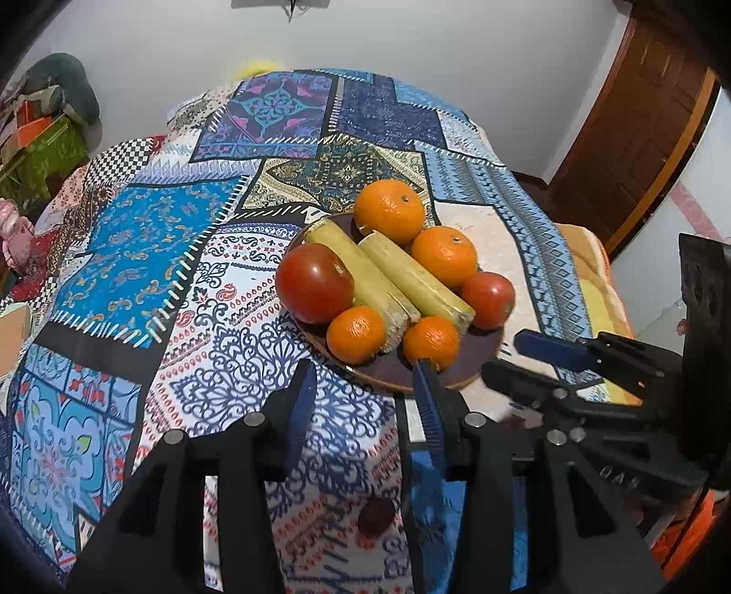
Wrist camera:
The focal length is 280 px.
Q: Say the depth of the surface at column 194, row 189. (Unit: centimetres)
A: 30.9 cm.
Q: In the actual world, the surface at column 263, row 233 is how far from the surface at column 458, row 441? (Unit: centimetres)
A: 22.6 cm.
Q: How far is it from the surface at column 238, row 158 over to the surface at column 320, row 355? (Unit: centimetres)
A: 32.2 cm.
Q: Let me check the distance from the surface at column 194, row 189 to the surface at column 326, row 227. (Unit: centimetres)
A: 24.2 cm.
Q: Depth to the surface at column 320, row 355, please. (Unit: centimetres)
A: 18.5 cm.
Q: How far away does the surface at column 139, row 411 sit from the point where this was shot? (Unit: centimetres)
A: 12.4 cm.
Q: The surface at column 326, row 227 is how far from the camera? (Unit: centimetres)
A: 21.2 cm.
